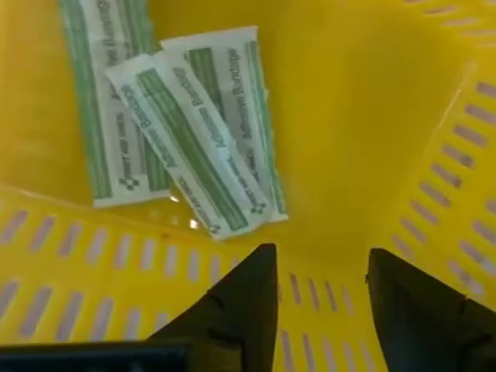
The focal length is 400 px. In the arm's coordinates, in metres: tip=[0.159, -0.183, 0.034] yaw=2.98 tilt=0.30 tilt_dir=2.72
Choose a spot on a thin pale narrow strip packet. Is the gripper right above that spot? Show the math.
Thin pale narrow strip packet: pixel (176, 116)
Going straight down, the gripper lands at: (302, 223)
Offset right in the image ≈ -0.037 m
Offset up in the image ≈ 0.038 m
Image right, in the arm's axes = (cos(yaw), sin(yaw)) = (cos(2.98), sin(2.98)) = (-0.987, 0.161)
Image up, in the arm's axes = (-sin(yaw), cos(yaw)) = (-0.161, -0.987)
Move = offset right × image right + offset up × image up = -0.037 × (-0.987, 0.161) + 0.038 × (-0.161, -0.987) = (0.030, -0.043) m
Target = tip + move = (0.159, -0.183) + (0.030, -0.043) = (0.189, -0.226) m
Distance to move = √(0.030² + (-0.043)²) = 0.052 m
Lined up (within 0.02 m)? 0.052 ≥ 0.02, so no
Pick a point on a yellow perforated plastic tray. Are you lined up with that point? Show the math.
Yellow perforated plastic tray: pixel (474, 87)
Going straight down, the gripper lands at: (302, 223)
Offset right in the image ≈ 0.052 m
Offset up in the image ≈ 0.042 m
Image right, in the arm's axes = (cos(yaw), sin(yaw)) = (cos(2.98), sin(2.98)) = (-0.987, 0.161)
Image up, in the arm's axes = (-sin(yaw), cos(yaw)) = (-0.161, -0.987)
Move = offset right × image right + offset up × image up = 0.052 × (-0.987, 0.161) + 0.042 × (-0.161, -0.987) = (-0.058, -0.033) m
Target = tip + move = (0.159, -0.183) + (-0.058, -0.033) = (0.101, -0.216) m
Distance to move = √((-0.058)² + (-0.033)²) = 0.067 m
Lined up (within 0.02 m)? 0.067 ≥ 0.02, so no
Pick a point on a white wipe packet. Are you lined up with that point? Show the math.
White wipe packet: pixel (102, 6)
Going straight down, the gripper lands at: (302, 223)
Offset right in the image ≈ -0.050 m
Offset up in the image ≈ 0.065 m
Image right, in the arm's axes = (cos(yaw), sin(yaw)) = (cos(2.98), sin(2.98)) = (-0.987, 0.161)
Image up, in the arm's axes = (-sin(yaw), cos(yaw)) = (-0.161, -0.987)
Move = offset right × image right + offset up × image up = -0.050 × (-0.987, 0.161) + 0.065 × (-0.161, -0.987) = (0.039, -0.072) m
Target = tip + move = (0.159, -0.183) + (0.039, -0.072) = (0.198, -0.255) m
Distance to move = √(0.039² + (-0.072)²) = 0.082 m
Lined up (within 0.02 m)? 0.082 ≥ 0.02, so no
